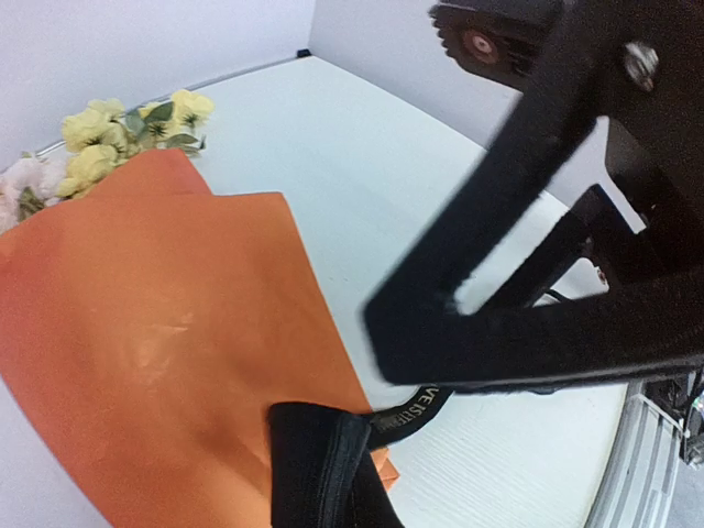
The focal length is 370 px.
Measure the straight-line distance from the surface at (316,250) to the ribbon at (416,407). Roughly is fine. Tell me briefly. Approximately 17 cm.
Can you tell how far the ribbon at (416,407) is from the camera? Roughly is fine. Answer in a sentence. I'd estimate 24 cm.
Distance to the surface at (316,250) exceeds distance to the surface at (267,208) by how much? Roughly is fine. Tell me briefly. Around 5 cm deeper.
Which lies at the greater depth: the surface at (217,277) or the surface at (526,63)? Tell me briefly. the surface at (217,277)
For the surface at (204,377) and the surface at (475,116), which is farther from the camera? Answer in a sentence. The surface at (475,116), it's more distant.
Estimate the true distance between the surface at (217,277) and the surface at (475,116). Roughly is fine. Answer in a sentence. It comes to 50 cm.
